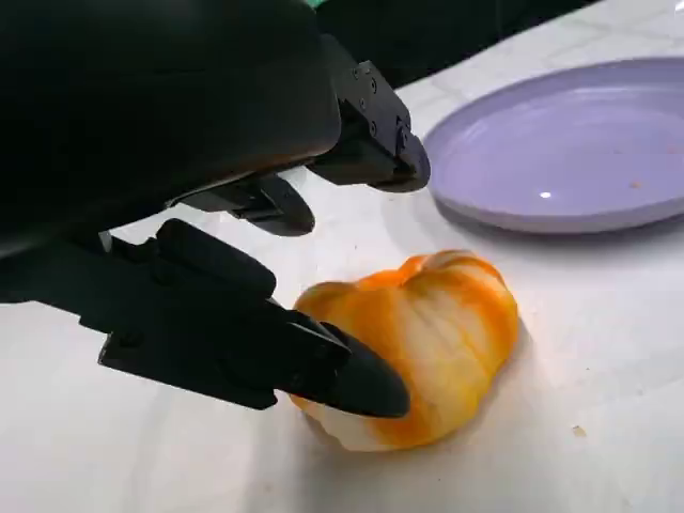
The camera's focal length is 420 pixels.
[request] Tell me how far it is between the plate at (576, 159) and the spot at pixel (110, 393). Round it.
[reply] Approx. 13 inches
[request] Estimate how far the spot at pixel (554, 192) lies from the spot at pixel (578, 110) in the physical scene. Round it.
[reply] Approx. 4 inches
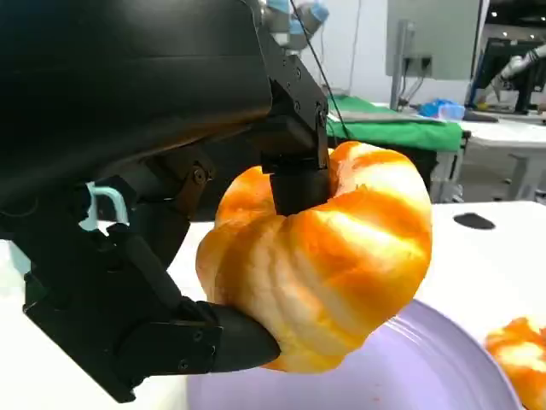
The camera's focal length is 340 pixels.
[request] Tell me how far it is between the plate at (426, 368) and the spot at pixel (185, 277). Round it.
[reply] Approx. 9 inches
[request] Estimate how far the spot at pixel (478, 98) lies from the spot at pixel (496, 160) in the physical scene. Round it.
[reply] Approx. 37 inches
